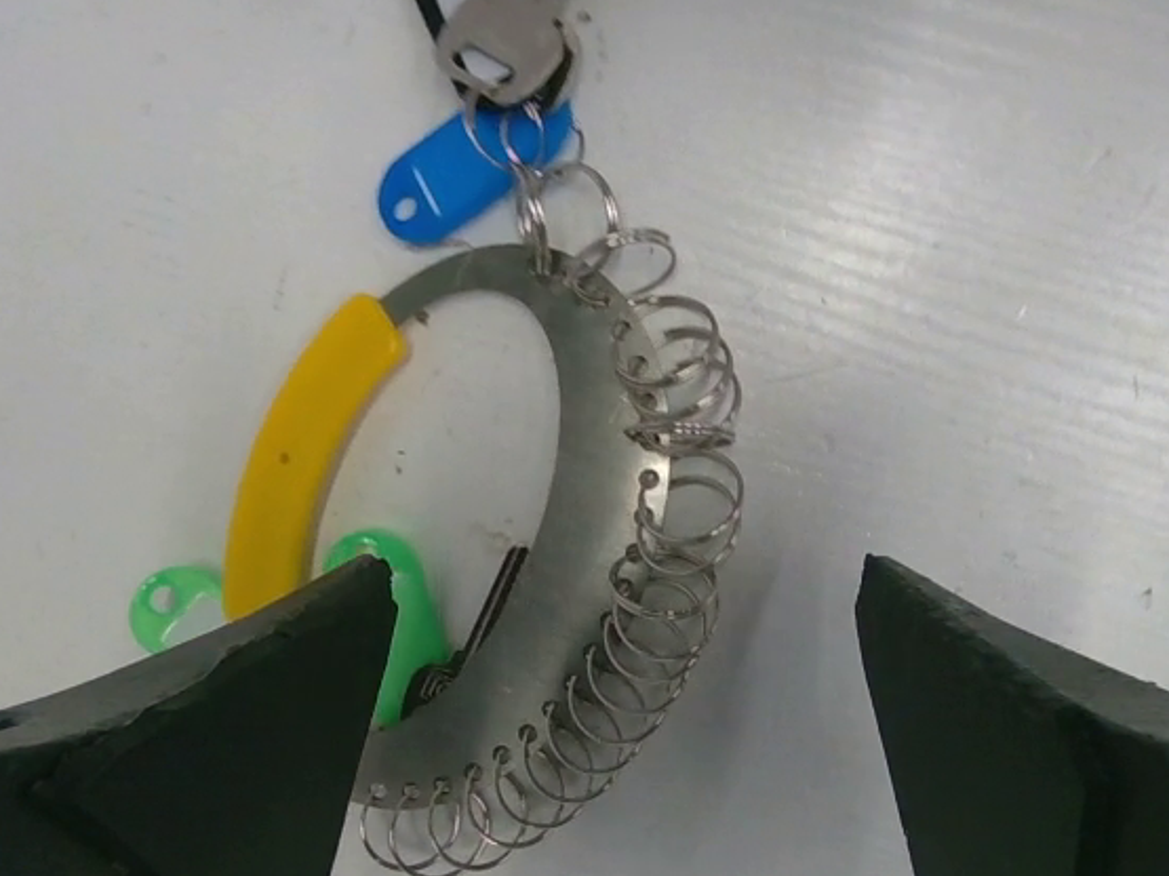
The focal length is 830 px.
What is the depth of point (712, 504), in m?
0.176
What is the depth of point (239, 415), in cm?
19.7
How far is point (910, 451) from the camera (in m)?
0.167
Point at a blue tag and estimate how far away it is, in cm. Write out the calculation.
Location: (441, 182)
Edge pixels: (385, 226), (530, 117)
Apparent span = sqrt((530 - 385)^2 + (226 - 117)^2) = 181 px
Physical span ≈ 4.0 cm
Distance from the camera = focal length * physical span / apparent span = 830 * 4.0 / 181 = 18.3 cm
